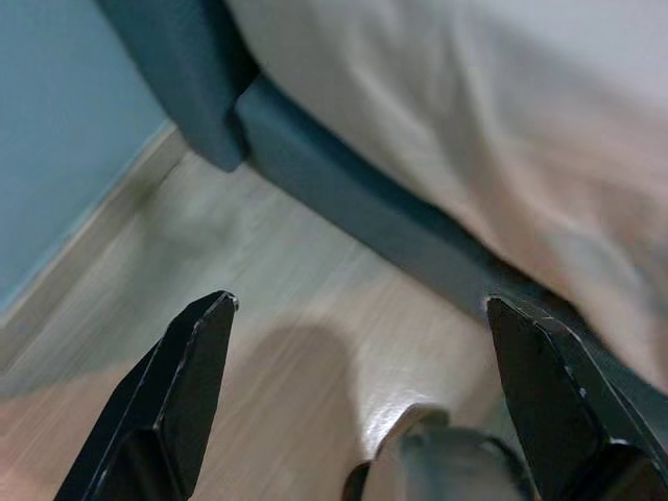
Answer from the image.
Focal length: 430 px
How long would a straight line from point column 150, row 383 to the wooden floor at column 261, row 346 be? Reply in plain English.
About 0.546 meters, straight-line.

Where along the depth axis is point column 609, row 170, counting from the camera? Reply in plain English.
Close to 0.230 meters.

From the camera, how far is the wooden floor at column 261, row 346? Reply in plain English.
I'd estimate 0.602 meters.

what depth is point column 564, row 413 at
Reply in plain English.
The camera is 0.075 meters from point column 564, row 413.

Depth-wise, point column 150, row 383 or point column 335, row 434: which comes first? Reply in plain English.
Point column 150, row 383 is nearer the lens.

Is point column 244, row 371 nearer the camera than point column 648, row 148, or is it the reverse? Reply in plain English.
Closer: point column 648, row 148

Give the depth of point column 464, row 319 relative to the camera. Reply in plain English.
Its depth is about 0.615 meters.

